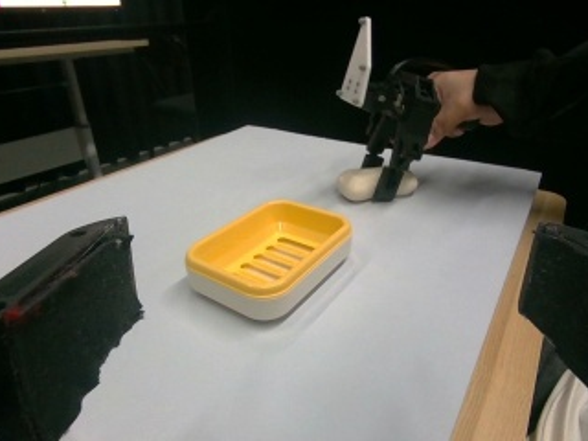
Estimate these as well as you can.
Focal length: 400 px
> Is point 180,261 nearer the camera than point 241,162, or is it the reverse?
point 180,261
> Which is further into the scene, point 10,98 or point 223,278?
point 10,98
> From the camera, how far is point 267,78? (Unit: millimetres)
about 1147 mm
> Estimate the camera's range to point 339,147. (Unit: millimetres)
about 664 mm
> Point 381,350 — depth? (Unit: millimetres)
about 268 mm
